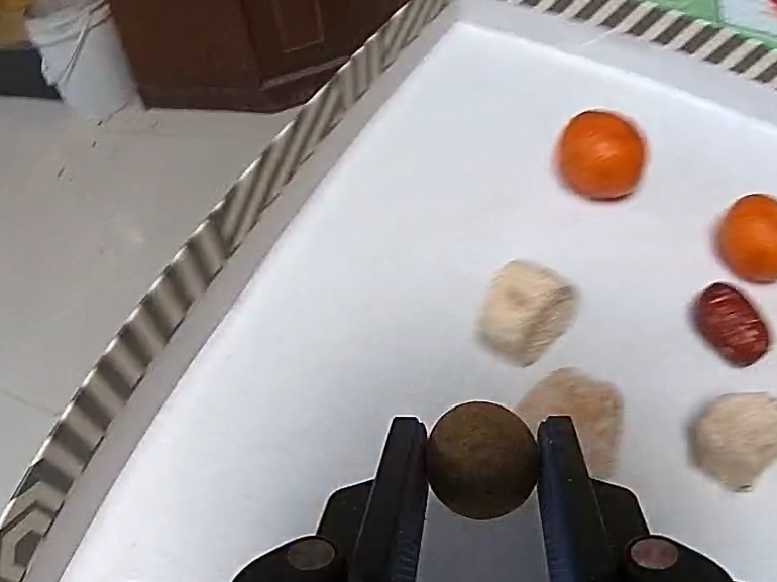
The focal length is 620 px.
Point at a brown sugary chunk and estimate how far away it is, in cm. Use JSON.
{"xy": [590, 402], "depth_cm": 15.7}
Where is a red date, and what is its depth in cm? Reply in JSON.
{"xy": [731, 325], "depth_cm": 18.0}
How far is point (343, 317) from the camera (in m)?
0.185
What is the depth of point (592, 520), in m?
0.087
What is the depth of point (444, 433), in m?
0.113
